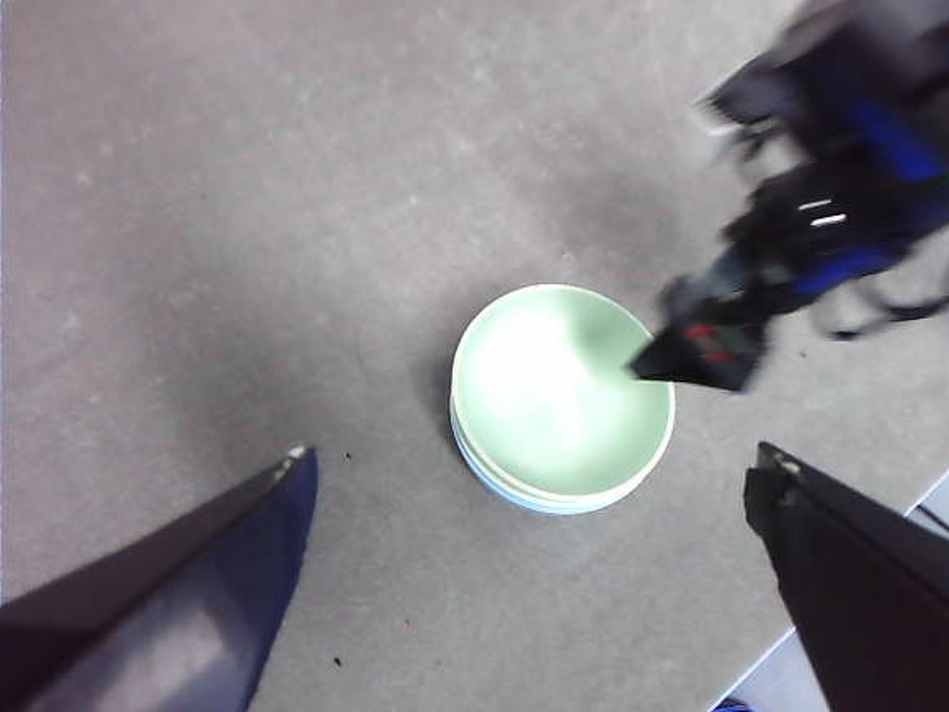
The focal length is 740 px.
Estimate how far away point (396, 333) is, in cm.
54.4
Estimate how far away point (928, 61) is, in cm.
27.8
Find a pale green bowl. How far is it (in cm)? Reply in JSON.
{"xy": [552, 413], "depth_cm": 52.2}
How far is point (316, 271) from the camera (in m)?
0.562
